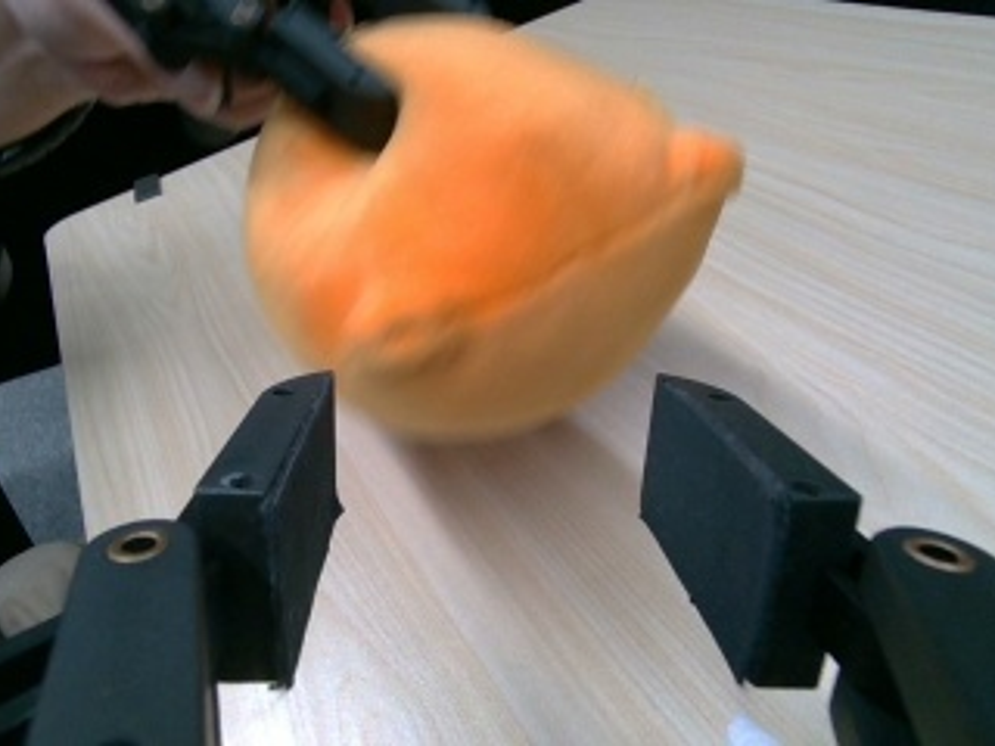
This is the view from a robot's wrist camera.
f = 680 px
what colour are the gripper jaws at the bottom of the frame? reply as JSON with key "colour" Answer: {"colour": "black"}
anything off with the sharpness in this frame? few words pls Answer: motion blur on the held object
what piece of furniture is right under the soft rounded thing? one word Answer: table
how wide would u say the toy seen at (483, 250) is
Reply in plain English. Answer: Probably around 11.9 centimeters.
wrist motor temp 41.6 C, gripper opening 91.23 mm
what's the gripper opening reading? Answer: The gripper opening reads 91.23 mm.
